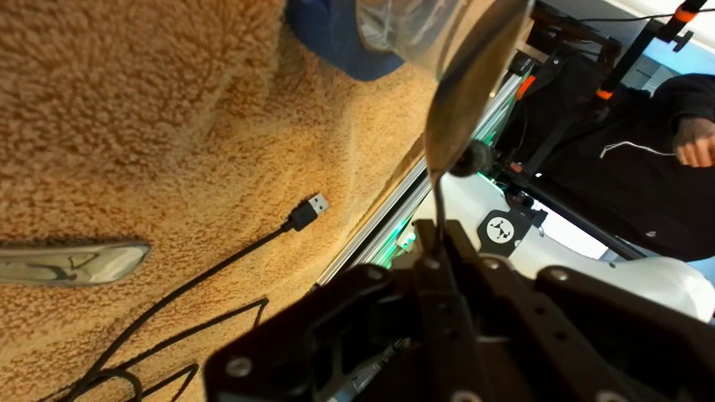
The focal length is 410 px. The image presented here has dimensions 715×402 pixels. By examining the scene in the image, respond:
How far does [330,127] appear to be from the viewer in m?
0.236

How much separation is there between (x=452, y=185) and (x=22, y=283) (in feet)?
1.727

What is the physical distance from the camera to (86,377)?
7.56 inches

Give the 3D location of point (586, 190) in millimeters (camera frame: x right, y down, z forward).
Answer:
(561, -30, 1020)

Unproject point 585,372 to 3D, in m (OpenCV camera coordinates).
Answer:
(0.041, 0.031, 0.075)

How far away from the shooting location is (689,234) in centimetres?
97.2

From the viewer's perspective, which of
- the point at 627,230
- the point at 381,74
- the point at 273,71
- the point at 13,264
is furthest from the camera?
the point at 627,230

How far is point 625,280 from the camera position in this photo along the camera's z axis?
0.550 metres

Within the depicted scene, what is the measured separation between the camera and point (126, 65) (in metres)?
0.114

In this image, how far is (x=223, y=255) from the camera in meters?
0.232

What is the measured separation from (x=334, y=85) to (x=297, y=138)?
0.034 metres

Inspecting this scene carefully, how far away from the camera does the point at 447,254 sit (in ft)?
0.458

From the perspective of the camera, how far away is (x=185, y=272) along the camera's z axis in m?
0.210

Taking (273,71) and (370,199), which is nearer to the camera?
(273,71)

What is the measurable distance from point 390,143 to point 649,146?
0.904 meters

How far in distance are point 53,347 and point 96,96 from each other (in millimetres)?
116

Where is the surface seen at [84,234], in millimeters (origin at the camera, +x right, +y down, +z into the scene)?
(-97, 11, 144)

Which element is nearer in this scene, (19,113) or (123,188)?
(19,113)

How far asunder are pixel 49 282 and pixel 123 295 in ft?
0.141

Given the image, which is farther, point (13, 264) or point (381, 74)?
point (381, 74)

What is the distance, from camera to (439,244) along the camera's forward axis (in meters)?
0.145

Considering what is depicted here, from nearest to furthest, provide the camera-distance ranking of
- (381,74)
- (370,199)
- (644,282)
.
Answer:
(381,74), (370,199), (644,282)

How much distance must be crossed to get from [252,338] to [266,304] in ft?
0.863
